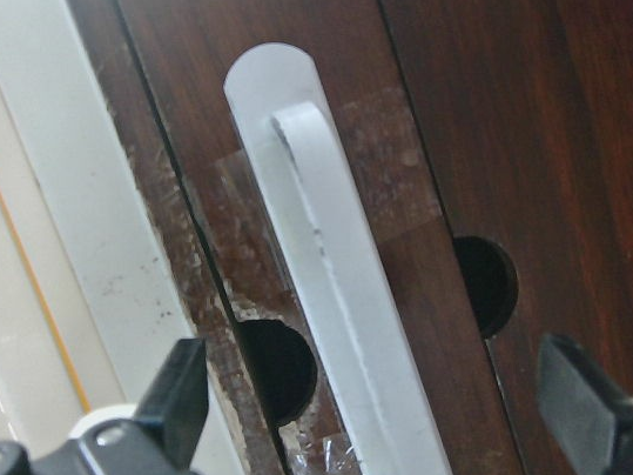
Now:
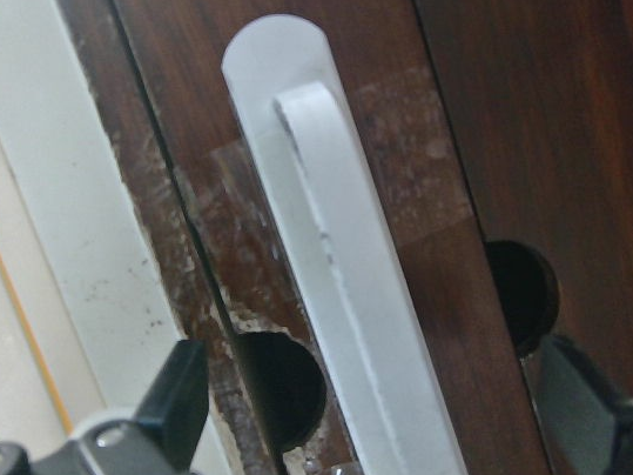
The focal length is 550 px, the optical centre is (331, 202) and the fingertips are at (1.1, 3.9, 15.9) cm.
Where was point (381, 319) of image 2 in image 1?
[365, 302]
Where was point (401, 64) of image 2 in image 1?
[378, 84]
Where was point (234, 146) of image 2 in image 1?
[235, 156]
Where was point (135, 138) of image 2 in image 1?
[148, 150]
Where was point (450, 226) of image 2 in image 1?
[422, 224]
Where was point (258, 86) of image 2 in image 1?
[257, 105]
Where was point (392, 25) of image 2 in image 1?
[370, 51]
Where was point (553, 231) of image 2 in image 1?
[511, 227]
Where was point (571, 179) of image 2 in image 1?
[525, 182]
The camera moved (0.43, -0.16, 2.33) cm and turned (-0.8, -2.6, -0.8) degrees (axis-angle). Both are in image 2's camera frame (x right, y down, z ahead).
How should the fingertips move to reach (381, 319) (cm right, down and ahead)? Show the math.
In image 1: (365, 302)
Lens distortion: small
Without the rotation = (365, 302) rotated by (0.8, 2.6, 0.8) degrees = (389, 295)
Parallax in y = 295 − 319 = -24 px
Pixels from centre = 295 − 202 = 93 px
Depth = (focal length × move down − pixels from centre × move ahead) ÷ parallax = (550 × (-0.16) − 93 × 2.33) ÷ (-24) = (-88 − 216.69) ÷ (-24) = -304.69 ÷ (-24) = 12.7 cm
Right of the camera = (x − centre x) × depth ÷ focal length = (381 − 331) × 12.7 ÷ 550 = 1.2 cm
Down from the camera = (y − centre y) × depth ÷ focal length = (319 − 202) × 12.7 ÷ 550 = 2.7 cm
From the fingertips = (right, down, depth) − fingertips = (1.2, 2.7, 12.7) − (1.1, 3.9, 15.9) = (0.1, -1.2, -3.2) cm
Between the fingers? maybe
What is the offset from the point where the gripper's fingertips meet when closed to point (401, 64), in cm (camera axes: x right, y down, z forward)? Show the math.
In image 1: (378, 84)
Lens distortion: small, but there's too little parallax to triangulate reliably
Depth ≈ 15.8 cm
Right of the camera = (x − centre x) × depth ÷ focal length = (401 − 331) × 15.8 ÷ 550 = 2.0 cm
Down from the camera = (y − centre y) × depth ÷ focal length = (64 − 202) × 15.8 ÷ 550 = -4.0 cm
From the fingertips = (right, down, depth) − fingertips = (2.0, -4.0, 15.8) − (1.1, 3.9, 15.9) = (0.9, -7.9, -0.1) cm
Between the fingers? no
